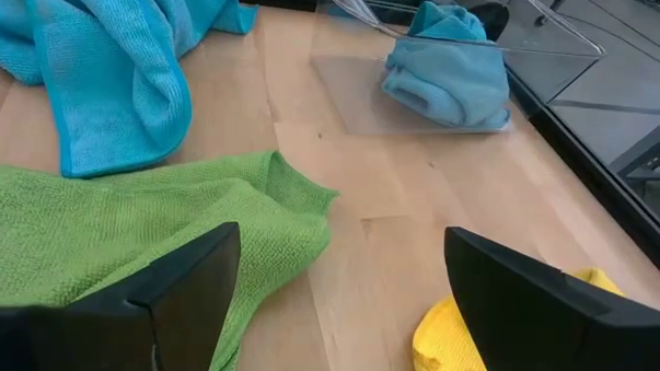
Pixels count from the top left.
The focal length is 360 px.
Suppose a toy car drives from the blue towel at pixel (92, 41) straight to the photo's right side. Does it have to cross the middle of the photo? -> yes
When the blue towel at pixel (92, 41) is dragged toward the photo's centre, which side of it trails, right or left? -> left
